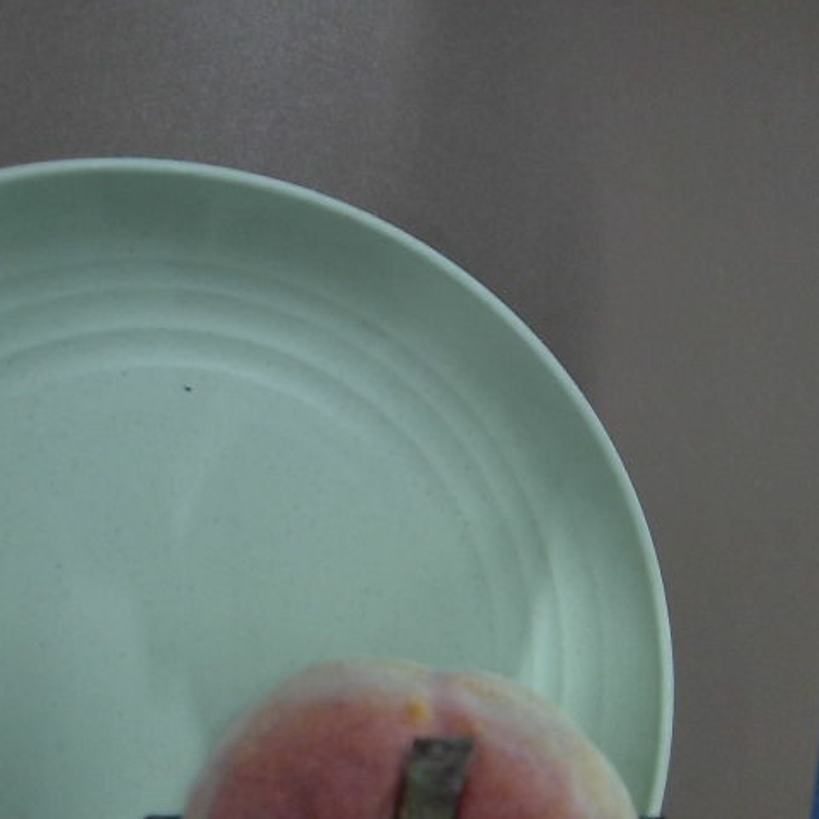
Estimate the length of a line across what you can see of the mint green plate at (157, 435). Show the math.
True size ~ 12.3 cm
Edge pixels: (230, 171), (230, 717)
Size in pixels = 717 - 171 = 546 px
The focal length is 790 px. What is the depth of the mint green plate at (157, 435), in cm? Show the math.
Distance from the camera = focal length * true size / size in pixels = 790 * 12.3 / 546 = 17.8 cm
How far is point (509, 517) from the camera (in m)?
0.189
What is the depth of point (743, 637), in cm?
21.4
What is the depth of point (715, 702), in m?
0.212
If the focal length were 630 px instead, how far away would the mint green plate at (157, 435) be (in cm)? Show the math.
Distance from the camera = focal length * true size / size in pixels = 630 * 12.3 / 546 = 14.2 cm
